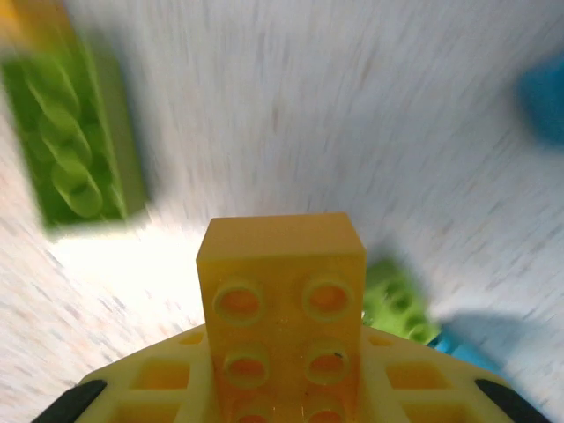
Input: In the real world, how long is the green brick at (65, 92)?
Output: 2.3 inches
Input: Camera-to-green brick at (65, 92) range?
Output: 4.5 inches
